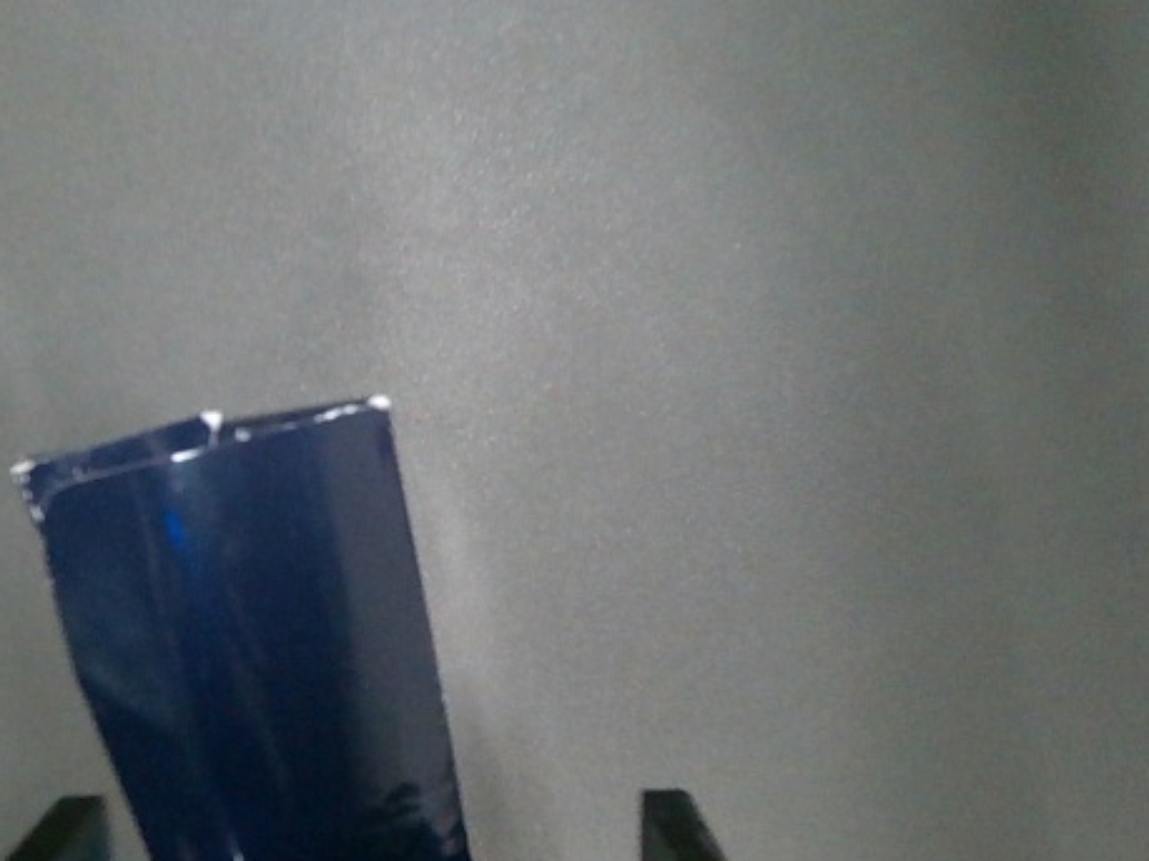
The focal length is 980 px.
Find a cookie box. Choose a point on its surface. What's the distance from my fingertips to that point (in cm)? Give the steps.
Where the fingertips would meet: pixel (366, 799), depth ~ 16.3 cm
Cookie box: pixel (269, 704), depth ~ 13.5 cm
Forward = object depth - fingertip depth = 13.5 - 16.3 = -2.8 cm
Right of the fingertips ~ -1.1 cm
Down from the fingertips ~ -2.2 cm
Distance = sqrt(forward**2 + right**2 + down**2) = sqrt((-2.8)**2 + (-1.1)**2 + (-2.2)**2) = 3.7 cm
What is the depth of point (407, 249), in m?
0.240
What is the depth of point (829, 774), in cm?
26.7
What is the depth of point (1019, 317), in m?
0.265
